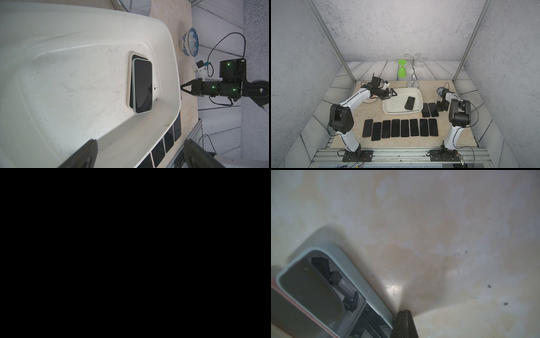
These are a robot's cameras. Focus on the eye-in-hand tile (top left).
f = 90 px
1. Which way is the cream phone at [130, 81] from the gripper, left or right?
left
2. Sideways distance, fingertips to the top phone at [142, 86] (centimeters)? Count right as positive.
1.6
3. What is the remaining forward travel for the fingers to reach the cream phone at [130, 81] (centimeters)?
18.0
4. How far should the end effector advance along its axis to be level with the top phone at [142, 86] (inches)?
7.4
